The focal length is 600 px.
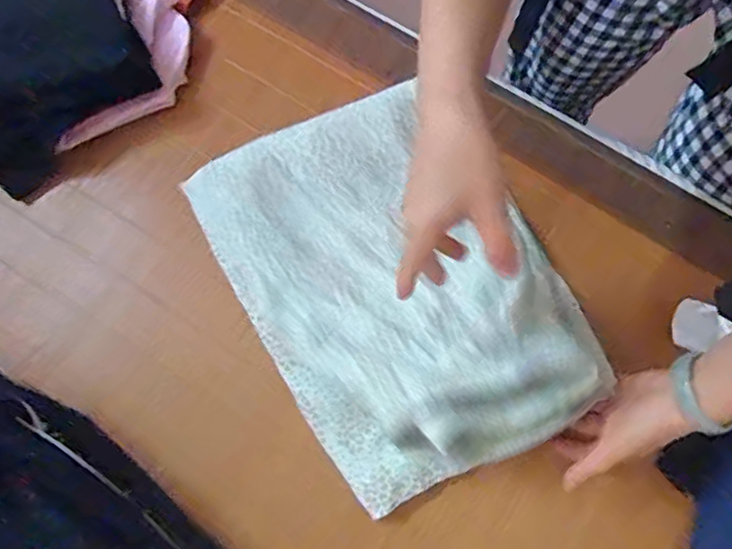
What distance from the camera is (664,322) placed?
53.7cm

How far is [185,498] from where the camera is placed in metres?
0.525

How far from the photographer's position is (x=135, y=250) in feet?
1.889

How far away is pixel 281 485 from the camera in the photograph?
0.540 m

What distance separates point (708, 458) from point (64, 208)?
2.110 ft

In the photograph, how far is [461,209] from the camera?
349 millimetres

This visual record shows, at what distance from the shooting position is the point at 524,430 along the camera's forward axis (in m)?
0.459

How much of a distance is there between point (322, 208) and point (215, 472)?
25.5cm

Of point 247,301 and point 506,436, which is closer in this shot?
point 506,436

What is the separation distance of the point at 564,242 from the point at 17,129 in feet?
1.761

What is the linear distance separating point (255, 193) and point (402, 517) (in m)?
0.318

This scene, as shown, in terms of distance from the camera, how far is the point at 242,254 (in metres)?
0.545

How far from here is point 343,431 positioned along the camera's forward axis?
0.526 meters

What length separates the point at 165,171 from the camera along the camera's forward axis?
599mm

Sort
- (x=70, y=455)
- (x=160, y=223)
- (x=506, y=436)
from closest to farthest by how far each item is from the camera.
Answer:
(x=506, y=436)
(x=70, y=455)
(x=160, y=223)

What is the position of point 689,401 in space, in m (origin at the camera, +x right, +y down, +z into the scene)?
(0.220, 0.087, 0.410)

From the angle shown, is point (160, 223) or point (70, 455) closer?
point (70, 455)

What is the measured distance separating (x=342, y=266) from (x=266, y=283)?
7.0 centimetres

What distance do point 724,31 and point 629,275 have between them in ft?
0.702

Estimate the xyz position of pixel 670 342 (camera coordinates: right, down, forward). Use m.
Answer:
(0.268, 0.060, 0.529)

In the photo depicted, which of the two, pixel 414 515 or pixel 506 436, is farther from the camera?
pixel 414 515

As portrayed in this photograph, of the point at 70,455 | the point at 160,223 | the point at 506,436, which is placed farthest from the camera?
the point at 160,223

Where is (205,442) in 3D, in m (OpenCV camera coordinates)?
(-0.145, 0.151, 0.544)
